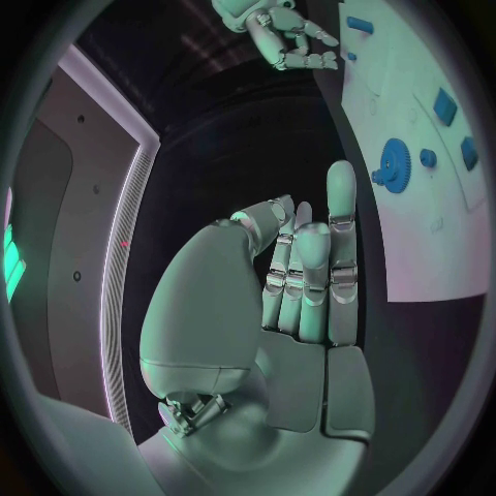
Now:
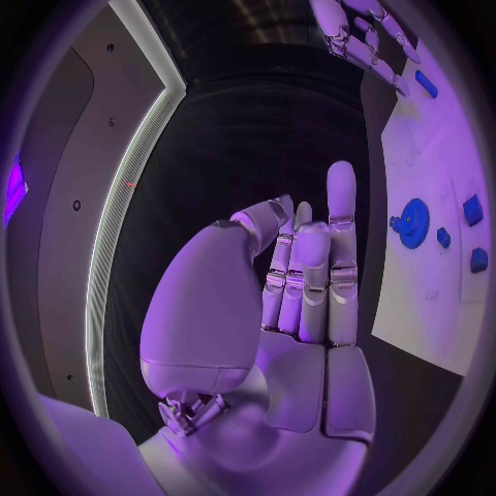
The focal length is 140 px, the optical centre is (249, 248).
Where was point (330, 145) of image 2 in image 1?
[301, 139]
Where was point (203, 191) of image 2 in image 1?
[193, 229]
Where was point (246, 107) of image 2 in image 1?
[217, 137]
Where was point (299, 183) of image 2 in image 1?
[280, 187]
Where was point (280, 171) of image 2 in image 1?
[260, 183]
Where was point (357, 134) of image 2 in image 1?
[323, 119]
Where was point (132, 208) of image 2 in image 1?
[131, 266]
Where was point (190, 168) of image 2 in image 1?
[178, 212]
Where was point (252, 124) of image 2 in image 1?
[226, 150]
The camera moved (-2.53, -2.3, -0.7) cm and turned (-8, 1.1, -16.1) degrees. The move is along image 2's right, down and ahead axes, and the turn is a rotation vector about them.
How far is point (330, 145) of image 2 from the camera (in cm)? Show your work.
In image 1: (301, 139)
Lens distortion: too large to triangulate
Estimated depth: about 56.9 cm
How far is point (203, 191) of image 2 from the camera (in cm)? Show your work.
In image 1: (193, 229)
Lens distortion: too large to triangulate
Estimated depth: about 78.7 cm
